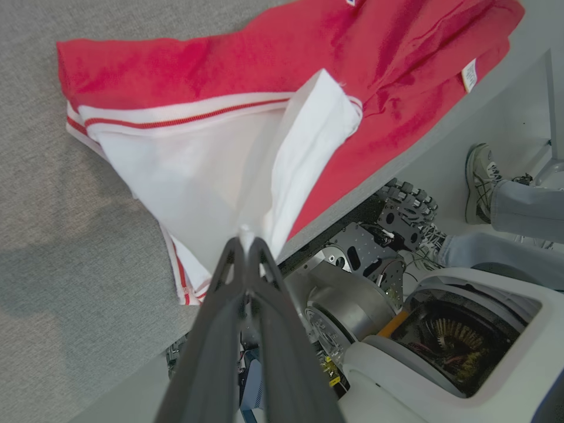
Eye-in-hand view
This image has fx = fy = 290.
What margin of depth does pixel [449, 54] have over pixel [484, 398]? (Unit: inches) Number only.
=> 1.9
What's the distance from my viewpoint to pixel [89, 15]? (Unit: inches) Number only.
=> 5.8
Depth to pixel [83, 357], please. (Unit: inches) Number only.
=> 7.0
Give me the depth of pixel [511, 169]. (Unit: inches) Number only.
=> 46.1
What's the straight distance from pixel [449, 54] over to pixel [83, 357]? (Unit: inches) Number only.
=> 15.0
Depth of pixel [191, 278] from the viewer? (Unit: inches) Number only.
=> 8.1
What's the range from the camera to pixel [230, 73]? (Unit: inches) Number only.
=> 7.3
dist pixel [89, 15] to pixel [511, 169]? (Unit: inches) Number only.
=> 56.1
